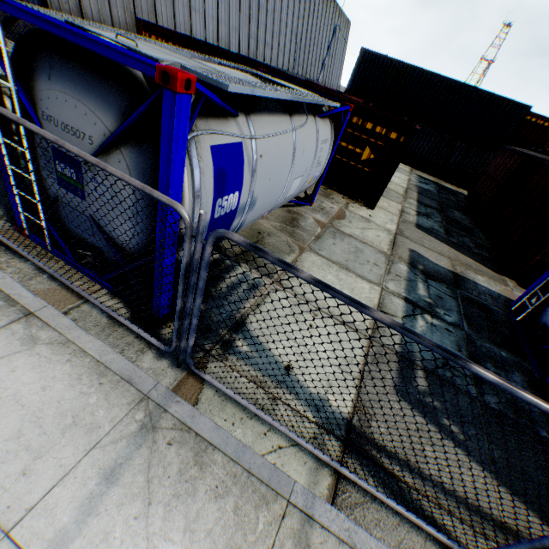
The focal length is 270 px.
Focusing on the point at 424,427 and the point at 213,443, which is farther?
the point at 424,427

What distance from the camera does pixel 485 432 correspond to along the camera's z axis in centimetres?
415

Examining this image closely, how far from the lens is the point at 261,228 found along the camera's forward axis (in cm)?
699

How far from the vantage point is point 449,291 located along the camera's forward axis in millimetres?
7410

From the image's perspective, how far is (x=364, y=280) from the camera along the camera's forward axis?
6.54 metres

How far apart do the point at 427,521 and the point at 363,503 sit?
758 mm

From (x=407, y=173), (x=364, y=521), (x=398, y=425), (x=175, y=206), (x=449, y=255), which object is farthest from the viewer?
(x=407, y=173)

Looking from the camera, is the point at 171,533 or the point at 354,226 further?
the point at 354,226

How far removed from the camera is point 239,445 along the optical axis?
3.03 m

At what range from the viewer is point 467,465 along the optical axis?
3.66 metres

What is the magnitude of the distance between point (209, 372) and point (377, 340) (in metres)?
3.20

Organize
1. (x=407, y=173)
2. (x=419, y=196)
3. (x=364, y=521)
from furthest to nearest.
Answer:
(x=407, y=173) → (x=419, y=196) → (x=364, y=521)

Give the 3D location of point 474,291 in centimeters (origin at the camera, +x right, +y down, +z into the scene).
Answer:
(576, 48, 789)

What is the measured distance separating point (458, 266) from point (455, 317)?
335cm

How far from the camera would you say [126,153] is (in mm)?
2891

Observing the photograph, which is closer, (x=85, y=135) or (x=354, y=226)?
(x=85, y=135)

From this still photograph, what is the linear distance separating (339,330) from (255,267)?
207 cm

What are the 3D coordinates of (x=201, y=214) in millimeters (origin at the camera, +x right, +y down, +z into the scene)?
(-588, -485, 2201)

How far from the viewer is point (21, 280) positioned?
3.81 m

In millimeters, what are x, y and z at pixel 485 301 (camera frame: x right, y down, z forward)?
(5850, 748, 7594)

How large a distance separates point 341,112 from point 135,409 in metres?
7.94

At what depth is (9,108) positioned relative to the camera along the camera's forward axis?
18.2 ft

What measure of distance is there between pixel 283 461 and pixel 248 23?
95.9 ft
